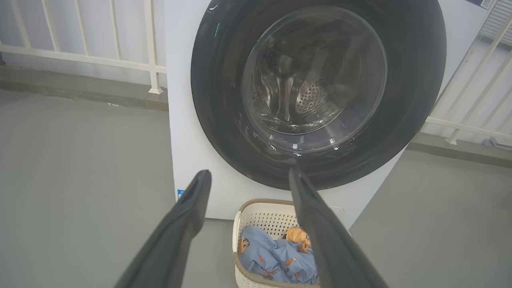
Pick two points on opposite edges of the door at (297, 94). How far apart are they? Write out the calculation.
Real span ≈ 46.0 cm
Endpoints: (192, 94), (436, 94)
Span in pixels = 436 - 192 = 244 px
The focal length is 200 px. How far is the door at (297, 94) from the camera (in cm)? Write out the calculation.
Depth = focal length × real span / span in pixels = 200 × 46.0 / 244 = 37.7 cm
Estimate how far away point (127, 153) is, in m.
0.79
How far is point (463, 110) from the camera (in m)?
1.29
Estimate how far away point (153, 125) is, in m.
1.01
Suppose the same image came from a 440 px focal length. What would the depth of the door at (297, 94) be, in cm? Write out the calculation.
Depth = focal length × real span / span in pixels = 440 × 46.0 / 244 = 83.0 cm
